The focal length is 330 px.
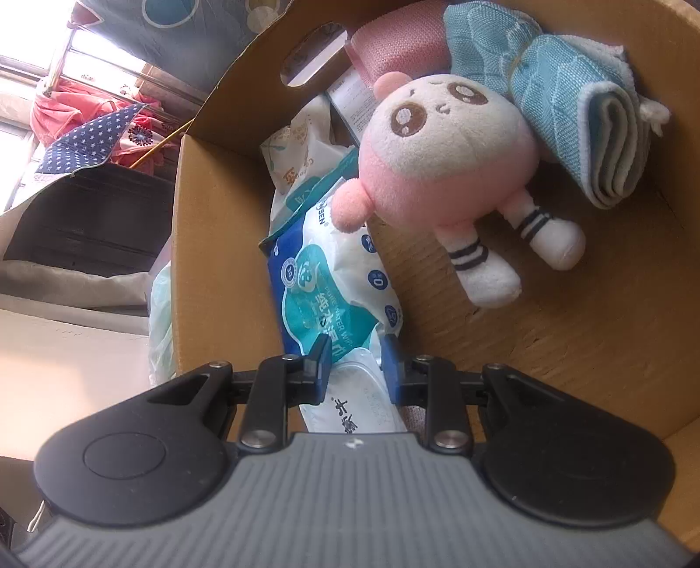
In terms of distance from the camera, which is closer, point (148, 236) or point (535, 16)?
point (535, 16)

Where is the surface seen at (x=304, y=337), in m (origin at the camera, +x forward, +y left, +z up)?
(0.199, 0.032, -0.044)

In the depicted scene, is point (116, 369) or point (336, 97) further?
point (116, 369)

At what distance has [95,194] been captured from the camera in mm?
674

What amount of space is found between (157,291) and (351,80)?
0.275 m

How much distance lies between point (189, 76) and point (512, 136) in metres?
1.401

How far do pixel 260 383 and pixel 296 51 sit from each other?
298 mm

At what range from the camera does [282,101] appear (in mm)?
292

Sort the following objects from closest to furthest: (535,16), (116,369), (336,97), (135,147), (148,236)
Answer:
(535,16) < (336,97) < (116,369) < (148,236) < (135,147)

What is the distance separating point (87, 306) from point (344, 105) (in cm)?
67.6

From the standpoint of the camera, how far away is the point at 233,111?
285 mm

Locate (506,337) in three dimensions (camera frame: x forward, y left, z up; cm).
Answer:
(17.3, -8.8, -4.2)

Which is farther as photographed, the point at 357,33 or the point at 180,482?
the point at 357,33

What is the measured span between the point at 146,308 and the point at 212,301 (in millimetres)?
596

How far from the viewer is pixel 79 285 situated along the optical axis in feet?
1.684

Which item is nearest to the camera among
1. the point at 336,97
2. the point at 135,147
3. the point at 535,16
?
the point at 535,16

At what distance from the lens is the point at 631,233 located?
134mm

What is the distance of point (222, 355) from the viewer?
0.649ft

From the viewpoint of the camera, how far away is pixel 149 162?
131.0 cm

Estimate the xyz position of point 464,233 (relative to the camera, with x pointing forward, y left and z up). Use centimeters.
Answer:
(15.6, -5.4, 1.7)

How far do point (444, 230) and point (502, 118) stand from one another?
64 millimetres

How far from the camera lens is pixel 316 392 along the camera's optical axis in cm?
9.0

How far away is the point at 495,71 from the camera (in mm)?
157
